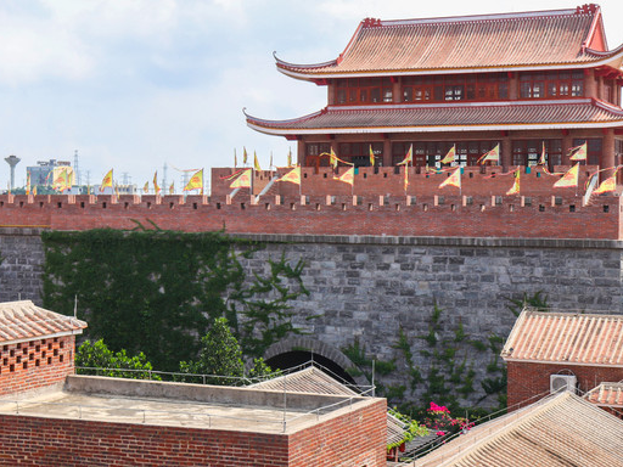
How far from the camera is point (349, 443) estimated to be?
1454 cm

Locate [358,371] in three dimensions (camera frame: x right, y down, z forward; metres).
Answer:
(1.44, 4.24, 33.00)

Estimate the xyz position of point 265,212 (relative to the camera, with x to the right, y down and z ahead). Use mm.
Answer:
(-1486, -694, 34973)

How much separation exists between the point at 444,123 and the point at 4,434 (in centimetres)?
2777

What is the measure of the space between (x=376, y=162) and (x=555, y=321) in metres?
15.7

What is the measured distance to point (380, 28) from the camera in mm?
45074

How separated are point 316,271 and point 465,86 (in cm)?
1132

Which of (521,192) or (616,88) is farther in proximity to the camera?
(616,88)

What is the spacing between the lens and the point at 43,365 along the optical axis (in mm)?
16720

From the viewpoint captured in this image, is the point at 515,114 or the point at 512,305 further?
the point at 515,114

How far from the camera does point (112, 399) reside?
16.7 meters

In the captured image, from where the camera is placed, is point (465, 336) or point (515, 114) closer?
point (465, 336)

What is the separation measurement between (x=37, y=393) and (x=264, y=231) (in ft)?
61.5

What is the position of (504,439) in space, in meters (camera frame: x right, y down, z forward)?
(3.50, 3.74, 19.48)

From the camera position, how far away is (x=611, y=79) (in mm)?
42390

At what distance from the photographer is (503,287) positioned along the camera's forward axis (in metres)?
31.8

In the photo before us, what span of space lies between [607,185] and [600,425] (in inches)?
481

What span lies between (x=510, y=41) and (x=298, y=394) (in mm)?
28680

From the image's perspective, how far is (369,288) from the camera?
33.2 meters

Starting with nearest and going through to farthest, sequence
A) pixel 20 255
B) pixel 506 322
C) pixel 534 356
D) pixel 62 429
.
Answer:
pixel 62 429 < pixel 534 356 < pixel 506 322 < pixel 20 255

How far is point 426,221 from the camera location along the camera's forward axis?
108ft

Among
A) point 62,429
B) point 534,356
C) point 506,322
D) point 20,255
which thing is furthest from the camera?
point 20,255

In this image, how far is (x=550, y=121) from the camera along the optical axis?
3822cm
